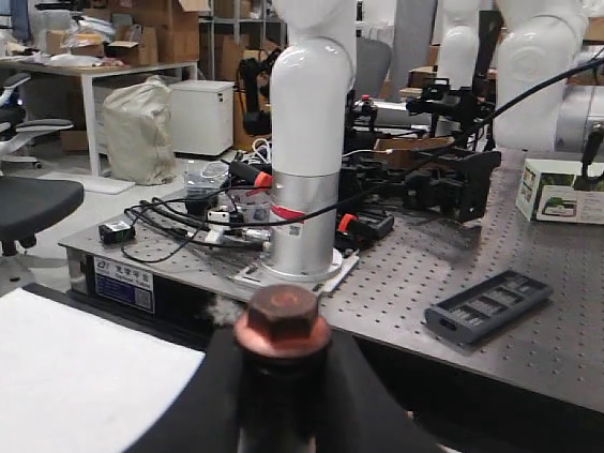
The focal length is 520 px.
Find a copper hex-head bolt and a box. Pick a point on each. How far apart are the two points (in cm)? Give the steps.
Copper hex-head bolt: at (281, 326), depth ≈ 10.7 cm
Box: at (552, 195), depth ≈ 94.9 cm
Offset across the image ≈ 49.5 cm
Depth offset = 94.9 − 10.7 = 84.2 cm
Distance = √(offset across the image² + depth offset²) = √(49.5² + 84.2²) = 97.7 cm
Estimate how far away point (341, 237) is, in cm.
83.9
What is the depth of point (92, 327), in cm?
72.3
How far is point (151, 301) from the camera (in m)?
0.75
